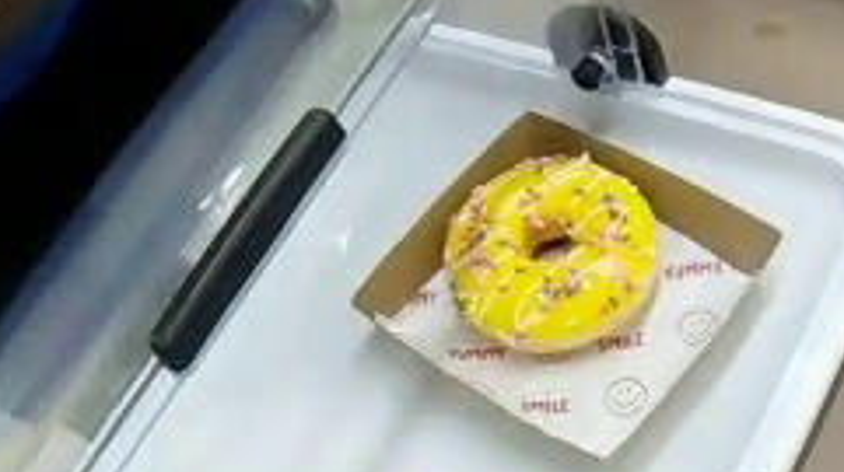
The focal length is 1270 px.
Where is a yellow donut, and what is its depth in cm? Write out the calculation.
Location: (551, 246)
Opposite edges: (457, 302), (648, 207)
Span in the image = √((648 − 457)² + (302 − 207)²) = 213 px
Real span ≈ 9.2 cm
Distance from the camera = focal length × real span ÷ span in the image = 1270 × 9.2 ÷ 213 = 54.9 cm
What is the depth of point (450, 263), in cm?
55.0
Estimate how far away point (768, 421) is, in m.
0.480
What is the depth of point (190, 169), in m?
0.403
